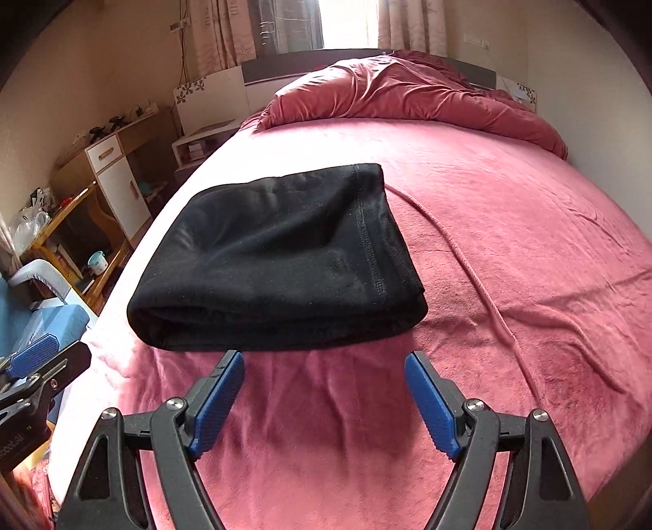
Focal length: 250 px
Looking at this photo, what's the depth of pixel (486, 218)? Answer in a sentence. Pixel (486, 218) is at a depth of 361 mm.
Estimate the distance from the camera to pixel (183, 108). Answer in a sentence. Seen from the camera, pixel (183, 108) lies at a depth of 1368 mm.
Distance, pixel (474, 130) to pixel (486, 218)? Answer in a sentence. The 3D distance between pixel (474, 130) and pixel (486, 218) comes to 872 mm.
Where along the depth axis is pixel (512, 432), counting from the camera? Answer in a sentence. The distance between the lens and pixel (512, 432) is 57 mm.
